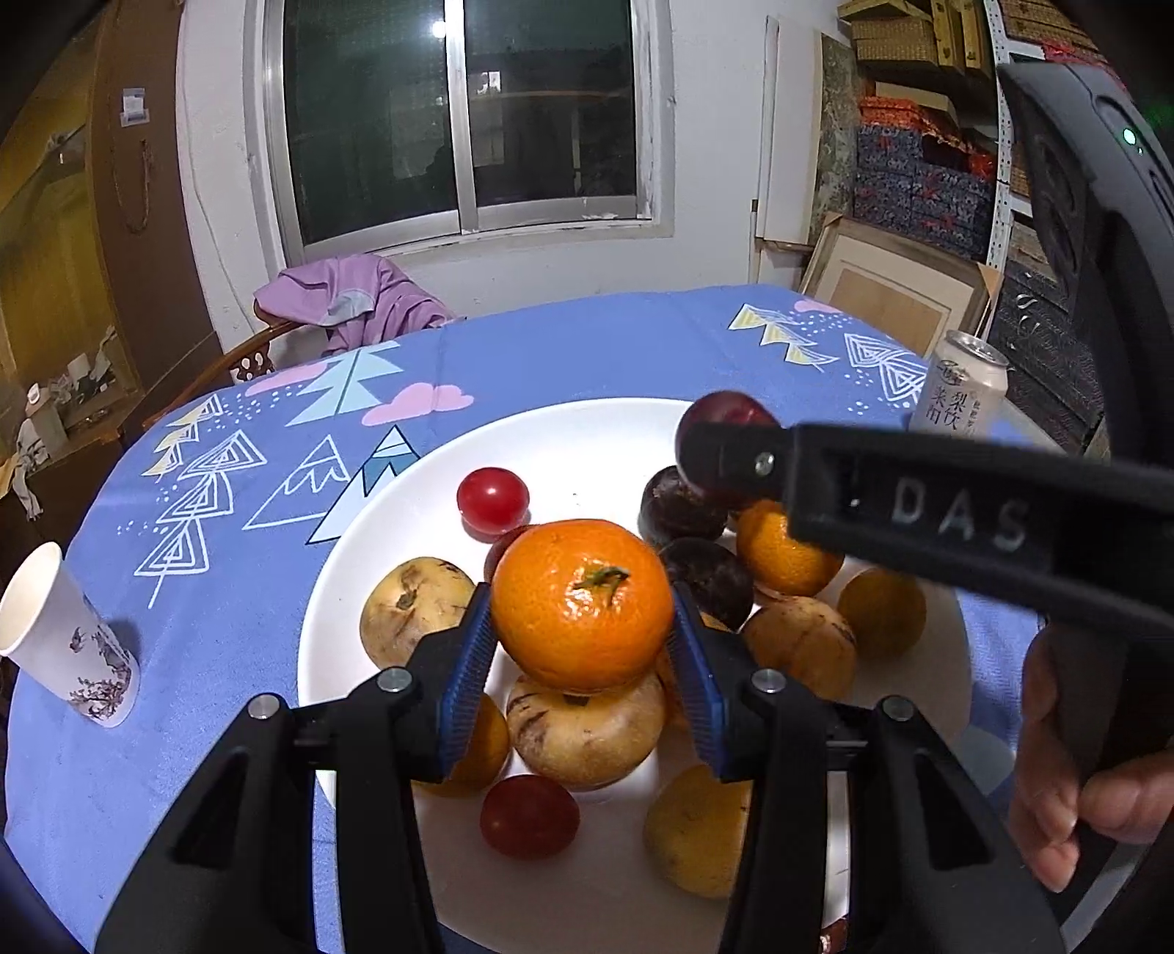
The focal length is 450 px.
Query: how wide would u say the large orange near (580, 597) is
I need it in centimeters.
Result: 4.2 centimeters.
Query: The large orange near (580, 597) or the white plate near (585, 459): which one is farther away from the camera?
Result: The white plate.
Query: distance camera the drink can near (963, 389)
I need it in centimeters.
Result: 21.4 centimeters.
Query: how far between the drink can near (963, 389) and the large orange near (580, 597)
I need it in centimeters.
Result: 29.4 centimeters.
